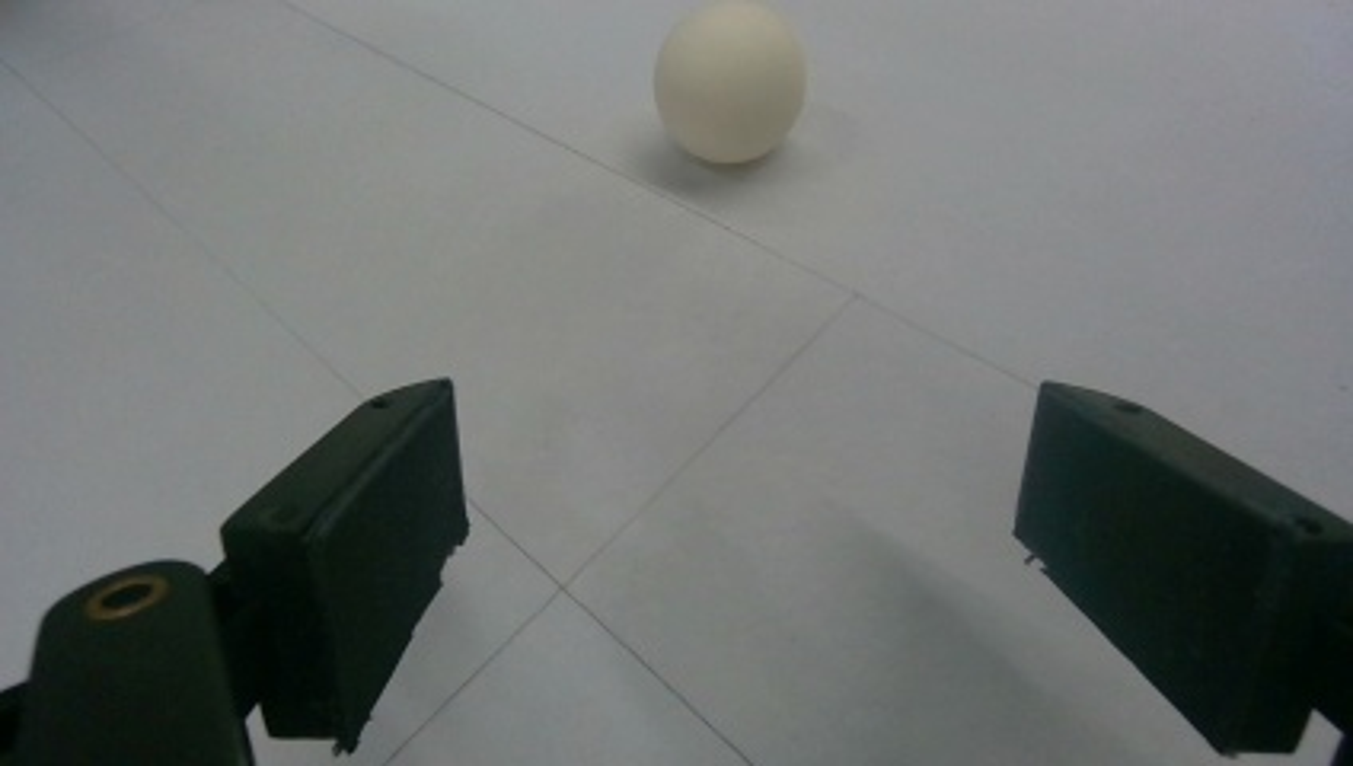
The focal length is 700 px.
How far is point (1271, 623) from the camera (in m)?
0.061
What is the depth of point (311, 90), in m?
0.234
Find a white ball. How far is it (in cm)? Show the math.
Location: (729, 78)
Edge pixels: (655, 81), (805, 81)
Apparent size = 805 - 655 = 150 px
Physical size ≈ 3.8 cm
Depth = focal length * physical size / apparent size = 700 * 3.8 / 150 = 17.7 cm
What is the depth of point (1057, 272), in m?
0.162
